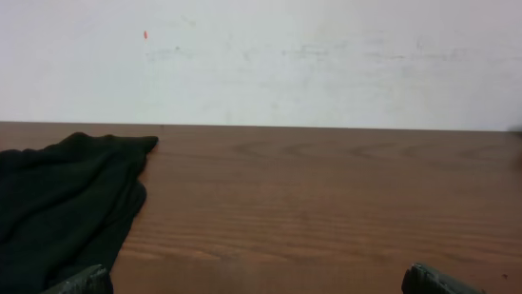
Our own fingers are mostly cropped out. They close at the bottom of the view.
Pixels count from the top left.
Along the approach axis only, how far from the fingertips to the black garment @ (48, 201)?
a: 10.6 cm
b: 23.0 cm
b
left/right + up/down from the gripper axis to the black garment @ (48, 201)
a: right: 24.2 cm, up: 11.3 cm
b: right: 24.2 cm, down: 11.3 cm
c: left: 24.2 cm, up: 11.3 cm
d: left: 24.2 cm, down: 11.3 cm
d
